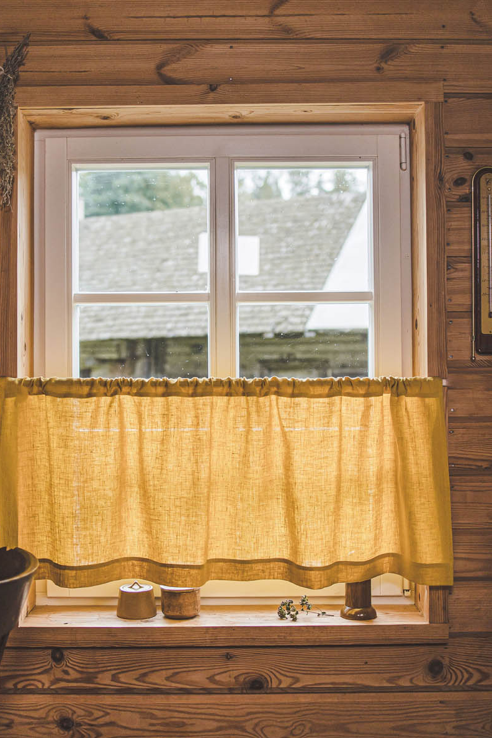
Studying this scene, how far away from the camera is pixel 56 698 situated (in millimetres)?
1873

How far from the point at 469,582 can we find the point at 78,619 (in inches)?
43.6

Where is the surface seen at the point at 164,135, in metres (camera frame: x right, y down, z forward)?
(-0.25, -0.70, 2.06)

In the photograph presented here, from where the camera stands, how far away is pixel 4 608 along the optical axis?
3.60 ft

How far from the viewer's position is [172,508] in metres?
1.88

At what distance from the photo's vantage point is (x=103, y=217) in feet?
6.86

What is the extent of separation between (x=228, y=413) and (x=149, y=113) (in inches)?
35.3

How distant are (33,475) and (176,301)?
0.65m

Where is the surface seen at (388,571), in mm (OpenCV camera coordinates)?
(394, 560, 1908)

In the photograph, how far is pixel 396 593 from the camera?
2.07m

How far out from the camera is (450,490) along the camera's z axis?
1952 millimetres

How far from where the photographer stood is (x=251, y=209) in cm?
209

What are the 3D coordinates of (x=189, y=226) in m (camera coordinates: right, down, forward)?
(-0.17, -0.43, 2.09)

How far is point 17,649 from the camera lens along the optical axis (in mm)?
1863

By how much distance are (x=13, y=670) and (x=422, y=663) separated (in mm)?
1130

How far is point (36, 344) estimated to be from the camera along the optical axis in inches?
80.8

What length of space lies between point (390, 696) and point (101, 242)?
1551mm

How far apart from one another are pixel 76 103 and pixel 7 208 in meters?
0.35
